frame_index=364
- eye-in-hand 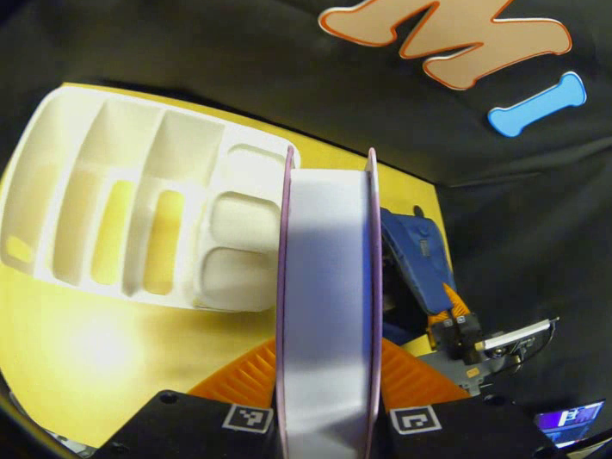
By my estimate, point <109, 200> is 371 mm from the camera.
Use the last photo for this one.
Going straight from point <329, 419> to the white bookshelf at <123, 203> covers 452 mm.
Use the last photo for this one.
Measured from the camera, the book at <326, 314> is 101 mm away.
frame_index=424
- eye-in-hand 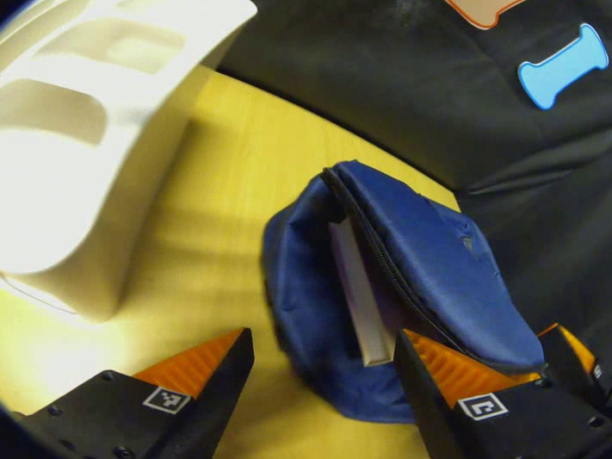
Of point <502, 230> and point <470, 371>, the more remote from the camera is point <502, 230>.
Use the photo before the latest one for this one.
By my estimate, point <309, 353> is 95 mm from the camera.
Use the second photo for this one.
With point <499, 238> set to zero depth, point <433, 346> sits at -226 mm.
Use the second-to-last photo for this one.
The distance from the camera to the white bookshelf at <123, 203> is 384 mm.
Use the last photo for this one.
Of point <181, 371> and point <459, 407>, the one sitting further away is point <181, 371>.
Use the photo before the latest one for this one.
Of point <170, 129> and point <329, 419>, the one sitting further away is point <170, 129>.
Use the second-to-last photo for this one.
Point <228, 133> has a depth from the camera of 318 mm.
